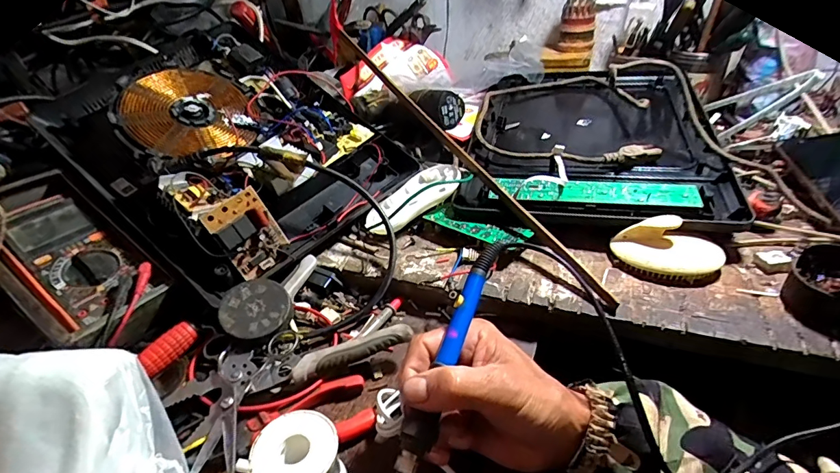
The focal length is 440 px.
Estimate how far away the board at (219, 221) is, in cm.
43.0
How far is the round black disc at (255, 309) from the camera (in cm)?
37.6
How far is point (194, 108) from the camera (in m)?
0.51
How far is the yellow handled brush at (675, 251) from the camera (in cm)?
40.6
